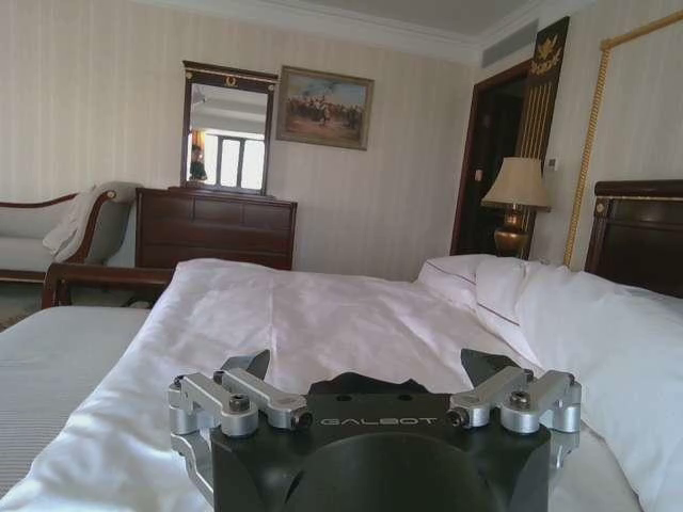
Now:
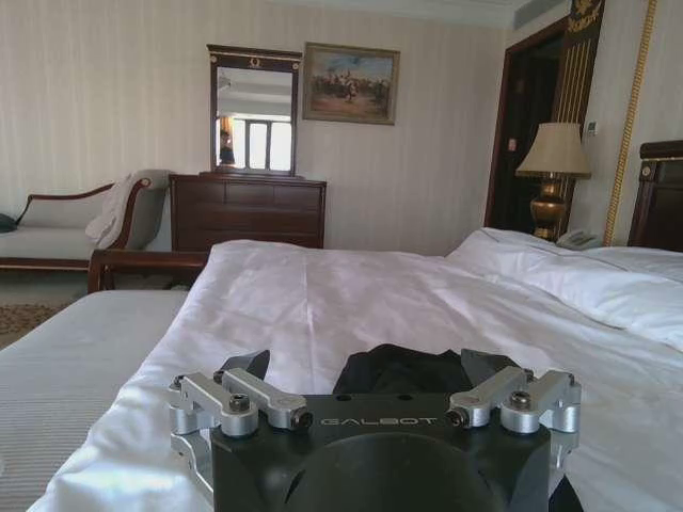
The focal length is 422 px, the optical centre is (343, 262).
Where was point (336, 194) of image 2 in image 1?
[306, 215]
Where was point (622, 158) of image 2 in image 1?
[579, 194]
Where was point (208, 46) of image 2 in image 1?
[184, 62]
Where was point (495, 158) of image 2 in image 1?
[462, 187]
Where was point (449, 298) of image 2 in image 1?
[414, 325]
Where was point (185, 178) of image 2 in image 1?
[152, 192]
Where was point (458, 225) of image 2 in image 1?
[425, 250]
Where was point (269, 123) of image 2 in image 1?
[242, 140]
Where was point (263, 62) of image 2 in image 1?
[238, 81]
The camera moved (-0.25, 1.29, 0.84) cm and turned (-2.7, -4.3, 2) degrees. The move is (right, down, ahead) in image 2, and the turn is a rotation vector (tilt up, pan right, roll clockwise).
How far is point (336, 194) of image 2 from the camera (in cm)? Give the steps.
Same point in image 1: (306, 215)
Lens distortion: small
Corrected for the turn = (306, 215) rotated by (2.7, 4.3, -2) degrees = (336, 196)
Disparity in y = 196 − 194 = 2 px, too small to triangulate
Depth ≈ 371.6 cm
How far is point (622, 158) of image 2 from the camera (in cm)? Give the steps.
Same point in image 1: (579, 194)
Lens distortion: small
Corrected for the turn = (579, 194) rotated by (2.7, 4.3, -2) degrees = (622, 160)
Disparity in y = 160 − 158 = 2 px, too small to triangulate
Depth ≈ 233.8 cm
